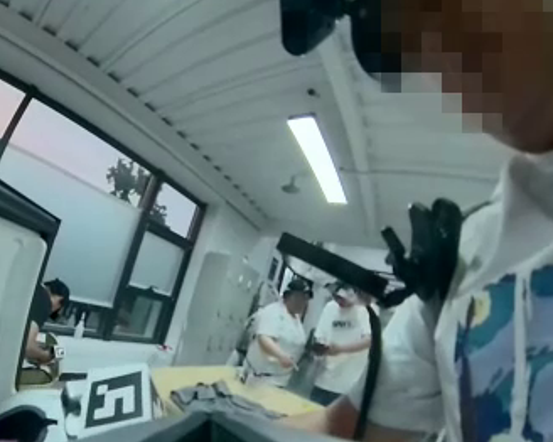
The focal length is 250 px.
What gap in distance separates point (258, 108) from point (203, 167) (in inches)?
42.54

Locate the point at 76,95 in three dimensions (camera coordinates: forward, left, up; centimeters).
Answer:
(169.2, 153.2, 117.1)

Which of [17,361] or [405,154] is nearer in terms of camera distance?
[17,361]

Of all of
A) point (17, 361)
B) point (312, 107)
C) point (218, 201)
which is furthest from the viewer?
point (218, 201)

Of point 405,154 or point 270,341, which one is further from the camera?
point 405,154

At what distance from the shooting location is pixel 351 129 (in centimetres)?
180.6

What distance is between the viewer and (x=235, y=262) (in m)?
2.922

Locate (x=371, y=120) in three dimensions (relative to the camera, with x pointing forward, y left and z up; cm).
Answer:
(191.2, -69.4, 72.5)

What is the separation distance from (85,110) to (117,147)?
1.612ft

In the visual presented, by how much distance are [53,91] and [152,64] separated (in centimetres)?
90.3

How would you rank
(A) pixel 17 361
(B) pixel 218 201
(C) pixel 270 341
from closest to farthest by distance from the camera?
(A) pixel 17 361, (C) pixel 270 341, (B) pixel 218 201

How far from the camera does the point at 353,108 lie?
1649 millimetres

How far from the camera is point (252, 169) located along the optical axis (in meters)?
2.957

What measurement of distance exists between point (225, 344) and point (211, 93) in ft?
8.674

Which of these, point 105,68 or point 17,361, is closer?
point 17,361

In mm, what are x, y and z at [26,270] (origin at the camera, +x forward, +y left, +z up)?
(200, 285, -41)

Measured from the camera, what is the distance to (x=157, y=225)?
8.904 ft

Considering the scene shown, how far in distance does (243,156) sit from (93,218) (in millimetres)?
1643

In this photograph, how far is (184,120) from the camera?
2.316 meters

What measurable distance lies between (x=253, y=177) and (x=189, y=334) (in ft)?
6.548

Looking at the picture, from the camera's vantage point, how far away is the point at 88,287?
1934 mm

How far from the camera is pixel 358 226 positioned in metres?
3.541

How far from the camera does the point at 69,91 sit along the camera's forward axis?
1649 mm
